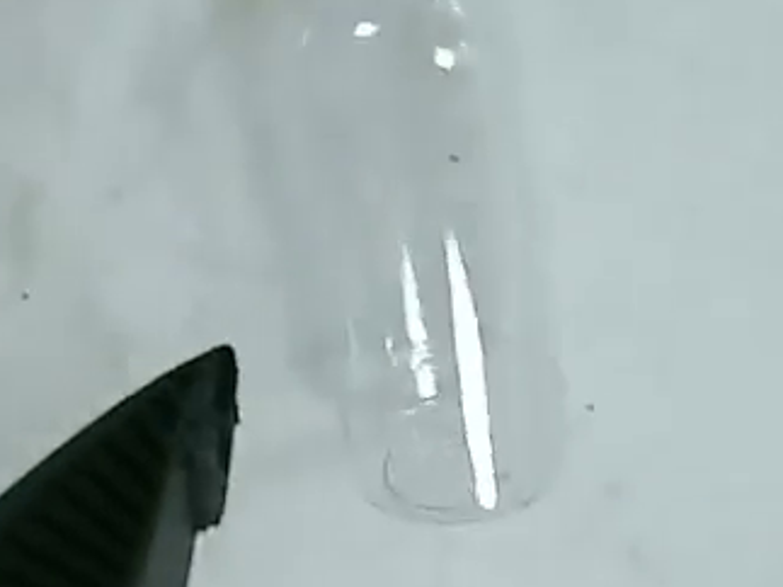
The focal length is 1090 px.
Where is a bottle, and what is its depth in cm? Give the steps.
Location: (367, 110)
Endpoints: (267, 225), (519, 163)
Apparent size = √((519 - 267)² + (225 - 163)²) = 260 px
True size ≈ 5.2 cm
Depth = focal length · true size / apparent size = 1090 · 5.2 / 260 = 21.8 cm
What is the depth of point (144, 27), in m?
0.199
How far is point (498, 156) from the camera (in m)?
0.218
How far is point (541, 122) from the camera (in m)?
0.218
